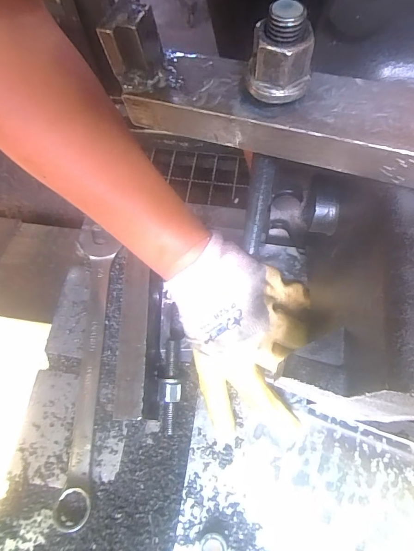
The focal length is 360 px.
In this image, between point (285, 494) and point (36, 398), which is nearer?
point (285, 494)

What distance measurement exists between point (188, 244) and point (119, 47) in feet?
0.520

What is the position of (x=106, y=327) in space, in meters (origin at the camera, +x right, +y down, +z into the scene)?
(-0.111, 0.058, 0.402)

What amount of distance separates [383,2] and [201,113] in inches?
3.87

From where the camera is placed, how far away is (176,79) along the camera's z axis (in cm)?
19.5

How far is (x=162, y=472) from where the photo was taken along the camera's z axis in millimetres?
334

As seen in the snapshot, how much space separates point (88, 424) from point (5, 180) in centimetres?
129.0

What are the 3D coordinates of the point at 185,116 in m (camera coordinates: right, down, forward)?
(-0.012, -0.085, 0.194)

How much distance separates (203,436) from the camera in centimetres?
32.2

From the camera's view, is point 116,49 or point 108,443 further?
point 108,443

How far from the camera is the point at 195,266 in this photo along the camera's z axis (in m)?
0.308

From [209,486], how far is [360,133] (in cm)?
29.1

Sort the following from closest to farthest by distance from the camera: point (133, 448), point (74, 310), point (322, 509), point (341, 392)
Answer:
point (341, 392) → point (322, 509) → point (133, 448) → point (74, 310)

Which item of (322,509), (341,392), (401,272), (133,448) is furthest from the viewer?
(133,448)

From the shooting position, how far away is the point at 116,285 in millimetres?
424

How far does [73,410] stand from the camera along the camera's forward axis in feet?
1.228

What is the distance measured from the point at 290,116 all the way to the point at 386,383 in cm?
13.0

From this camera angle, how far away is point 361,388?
6.91 inches

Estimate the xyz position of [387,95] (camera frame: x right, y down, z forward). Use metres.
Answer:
(0.086, -0.085, 0.171)

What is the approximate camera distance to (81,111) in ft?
0.880

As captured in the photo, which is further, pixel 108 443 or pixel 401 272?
pixel 108 443

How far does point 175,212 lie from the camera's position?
306 mm

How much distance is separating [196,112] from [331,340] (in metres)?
0.148
